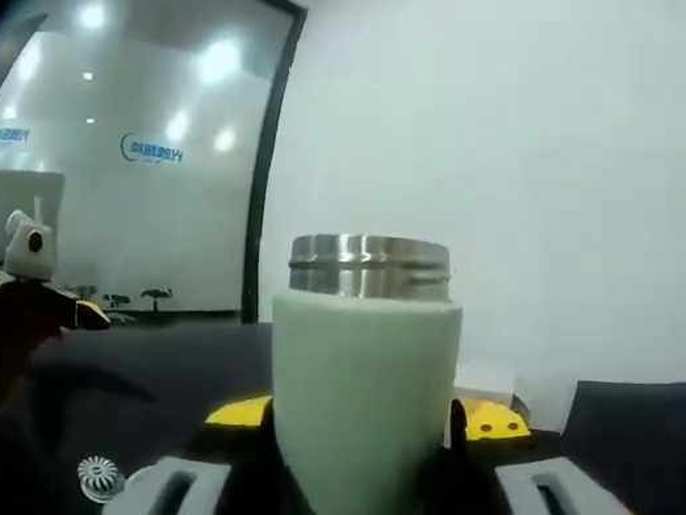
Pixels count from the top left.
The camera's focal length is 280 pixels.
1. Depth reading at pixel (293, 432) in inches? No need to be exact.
Approximately 3 inches.
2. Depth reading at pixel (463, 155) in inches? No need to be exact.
Approximately 19 inches.
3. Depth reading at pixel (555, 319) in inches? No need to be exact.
Approximately 13 inches.
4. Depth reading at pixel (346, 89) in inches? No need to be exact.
Approximately 30 inches.
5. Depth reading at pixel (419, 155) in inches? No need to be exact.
Approximately 22 inches.
